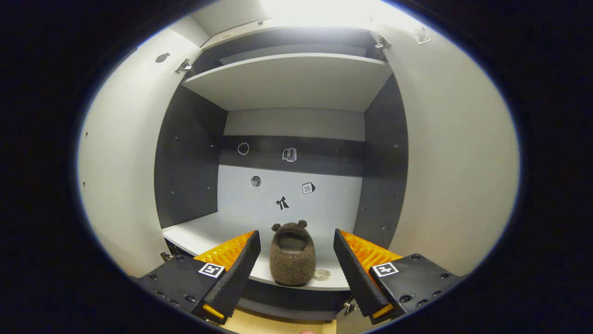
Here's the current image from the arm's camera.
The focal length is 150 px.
Input: The shelved shoe near x=292, y=253 is how far from the camera in cm? No need to be exact.
Output: 18 cm
Input: The point at x=213, y=257 is how far from the camera in cm? No need to be exact.
Output: 8 cm
Input: The point at x=292, y=77 is how far from the camera in cm? No need to be exact.
Output: 28 cm
Input: The point at x=233, y=211 is how far from the camera in cm? No need to be exact.
Output: 47 cm
Input: The point at x=385, y=164 is how far from the camera in cm? No need to be exact.
Output: 26 cm
Input: The point at x=247, y=84 is how far from the camera in cm? No need to be exact.
Output: 31 cm
Input: What distance is the point at x=223, y=101 from the camera at in cm? No need to be exact.
Output: 39 cm
